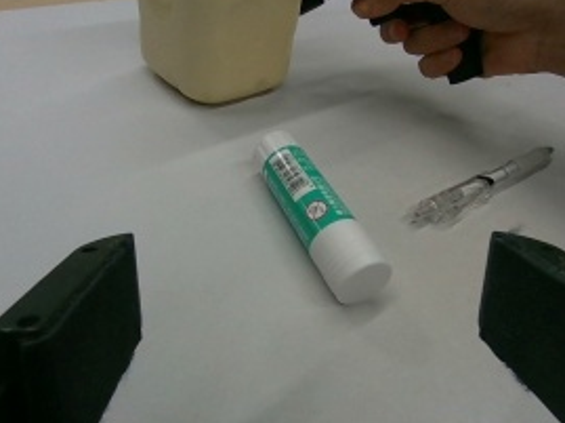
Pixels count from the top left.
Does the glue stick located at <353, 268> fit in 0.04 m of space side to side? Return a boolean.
true
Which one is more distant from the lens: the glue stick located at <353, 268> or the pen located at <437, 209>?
the pen
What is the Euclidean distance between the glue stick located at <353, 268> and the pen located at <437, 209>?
about 0.089 m
